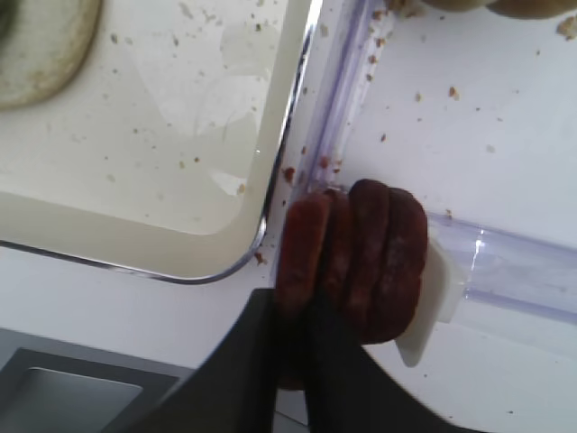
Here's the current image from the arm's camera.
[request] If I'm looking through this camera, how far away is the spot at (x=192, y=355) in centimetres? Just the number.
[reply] 21.2
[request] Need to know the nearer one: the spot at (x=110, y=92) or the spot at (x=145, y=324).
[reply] spot at (x=110, y=92)
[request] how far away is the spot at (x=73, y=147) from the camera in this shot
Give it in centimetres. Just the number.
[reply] 17.7
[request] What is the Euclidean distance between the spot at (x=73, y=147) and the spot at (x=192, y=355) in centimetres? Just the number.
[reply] 10.9
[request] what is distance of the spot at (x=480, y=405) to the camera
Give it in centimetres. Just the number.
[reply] 22.2
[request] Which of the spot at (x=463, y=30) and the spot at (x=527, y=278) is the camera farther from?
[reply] spot at (x=527, y=278)
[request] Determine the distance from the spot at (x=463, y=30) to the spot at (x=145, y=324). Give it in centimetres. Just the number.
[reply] 18.4
